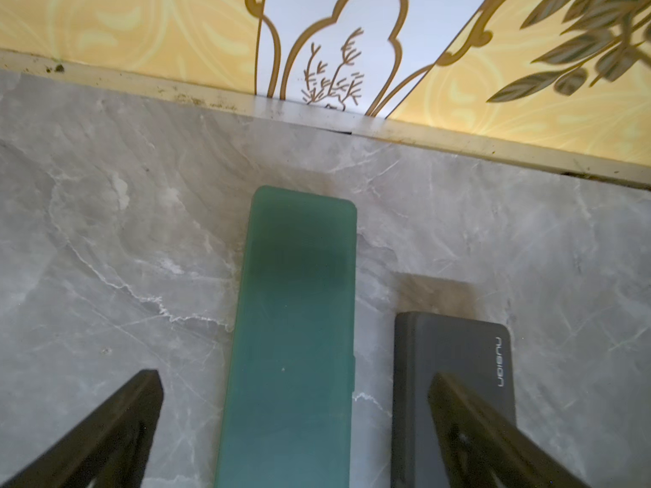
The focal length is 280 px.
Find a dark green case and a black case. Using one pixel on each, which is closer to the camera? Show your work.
Dark green case: pixel (289, 388), depth ~ 15.4 cm
Black case: pixel (464, 347), depth ~ 17.7 cm
Compare the depths: 15.4 < 17.7
Closer: dark green case
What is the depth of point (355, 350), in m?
0.189
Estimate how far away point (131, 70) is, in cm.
22.0
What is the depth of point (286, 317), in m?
0.162
